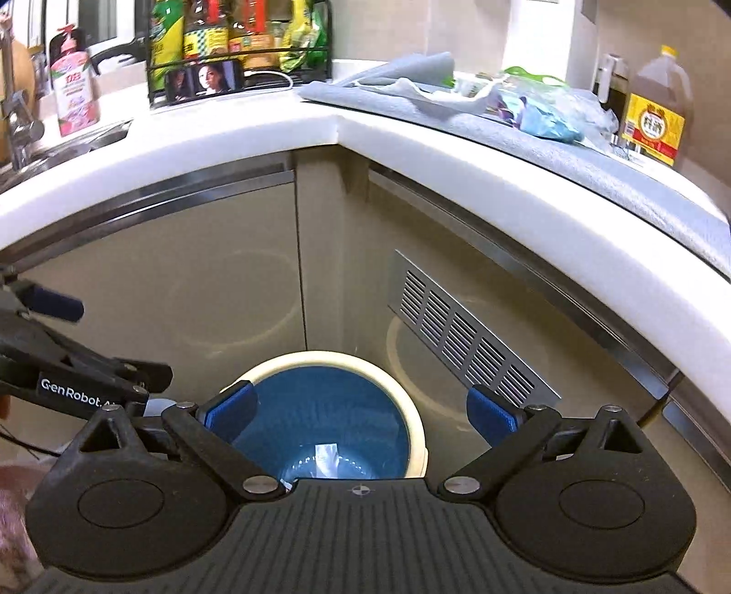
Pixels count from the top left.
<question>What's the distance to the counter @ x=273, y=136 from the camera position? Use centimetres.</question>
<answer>32 cm</answer>
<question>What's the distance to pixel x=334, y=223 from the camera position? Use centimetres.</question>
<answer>45 cm</answer>
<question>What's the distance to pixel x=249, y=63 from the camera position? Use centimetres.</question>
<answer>56 cm</answer>
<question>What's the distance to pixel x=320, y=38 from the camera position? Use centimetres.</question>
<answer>59 cm</answer>
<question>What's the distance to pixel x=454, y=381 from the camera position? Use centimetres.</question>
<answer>36 cm</answer>
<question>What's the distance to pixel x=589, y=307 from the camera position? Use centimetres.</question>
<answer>19 cm</answer>
